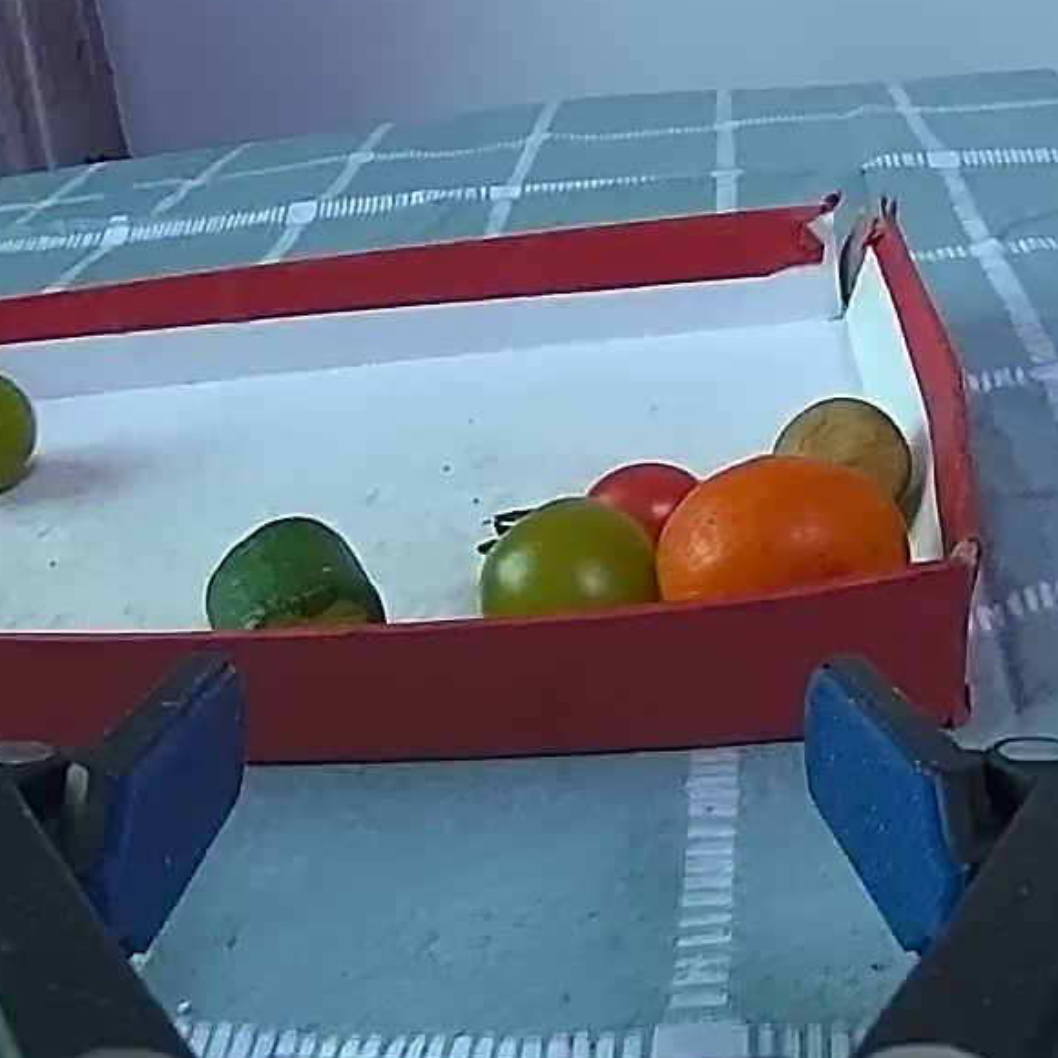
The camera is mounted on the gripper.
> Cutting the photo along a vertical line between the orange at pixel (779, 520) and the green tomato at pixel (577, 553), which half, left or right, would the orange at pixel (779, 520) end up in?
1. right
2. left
1
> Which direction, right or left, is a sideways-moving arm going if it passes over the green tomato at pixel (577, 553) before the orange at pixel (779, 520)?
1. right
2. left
1
